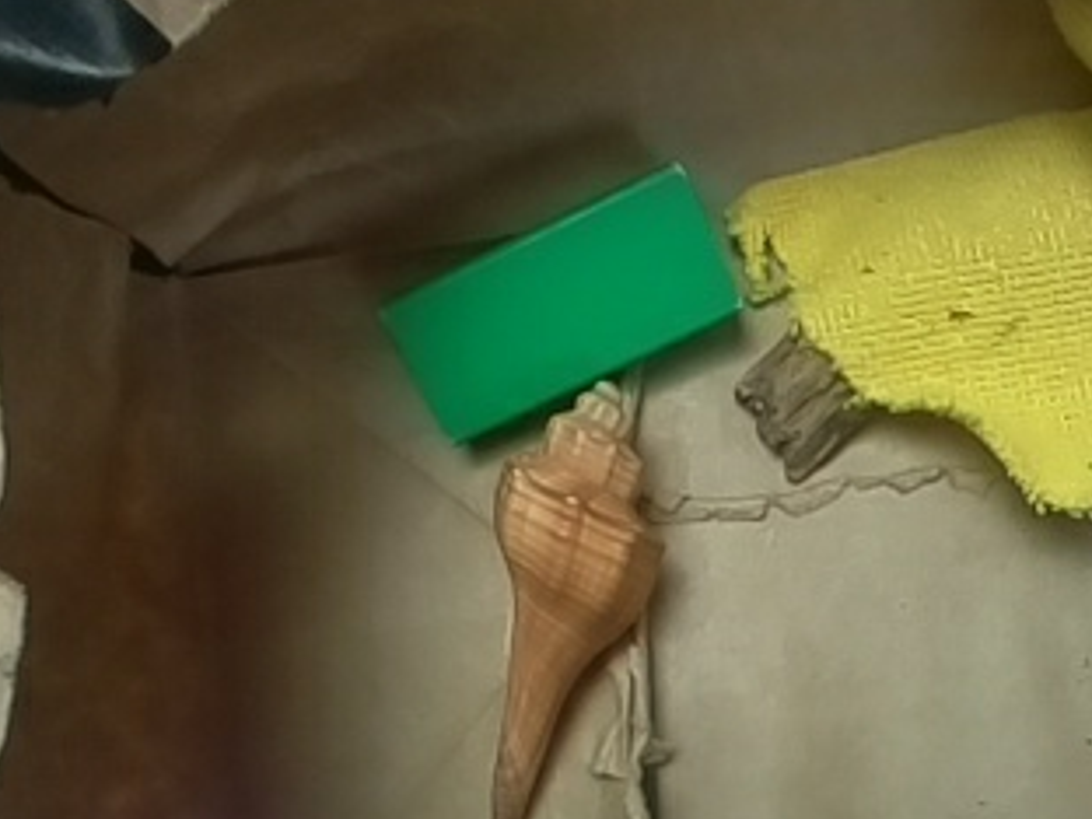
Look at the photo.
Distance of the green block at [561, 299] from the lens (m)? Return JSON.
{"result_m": 0.209}

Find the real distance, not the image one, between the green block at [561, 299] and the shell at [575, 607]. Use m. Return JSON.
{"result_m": 0.057}

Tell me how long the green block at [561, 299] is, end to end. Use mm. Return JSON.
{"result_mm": 62}

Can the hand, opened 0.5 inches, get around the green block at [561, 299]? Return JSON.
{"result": false}

